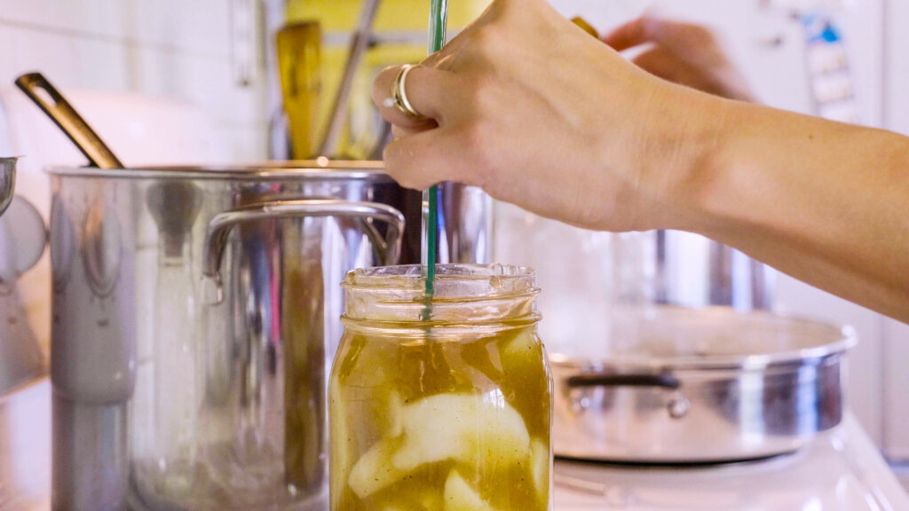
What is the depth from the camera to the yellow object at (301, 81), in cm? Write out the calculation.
Opposite edges: (297, 21), (297, 159)
True span across the view ≈ 16.3 cm
Span in the image = 159 - 21 = 138 px
Focal length ≈ 830 px
Distance from the camera = focal length * true span / span in the image = 830 * 16.3 / 138 = 98.0 cm
